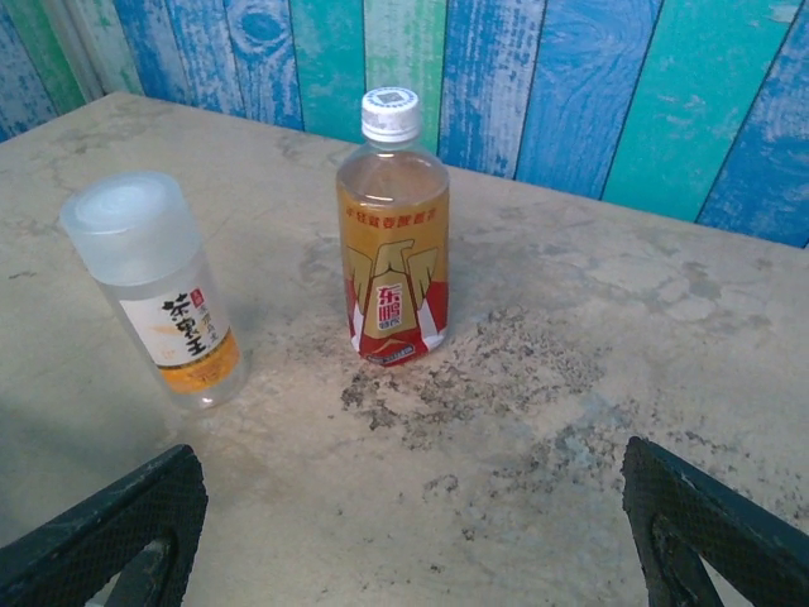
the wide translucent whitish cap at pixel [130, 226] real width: 5.6 centimetres
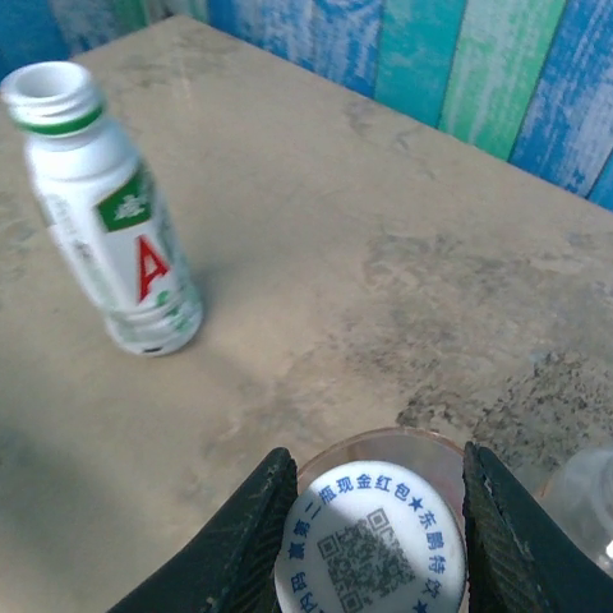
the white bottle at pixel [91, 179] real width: 6.1 centimetres
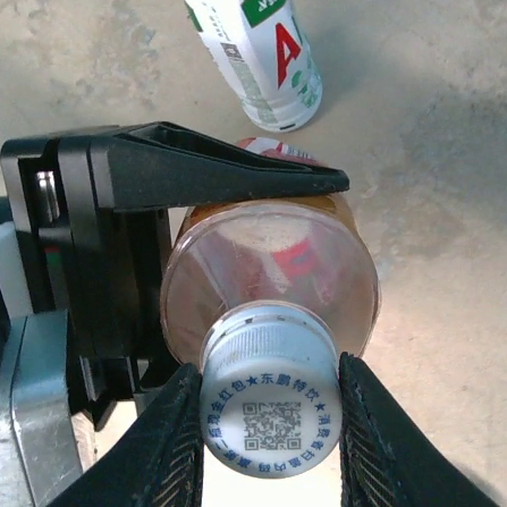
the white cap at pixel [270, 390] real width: 2.7 centimetres
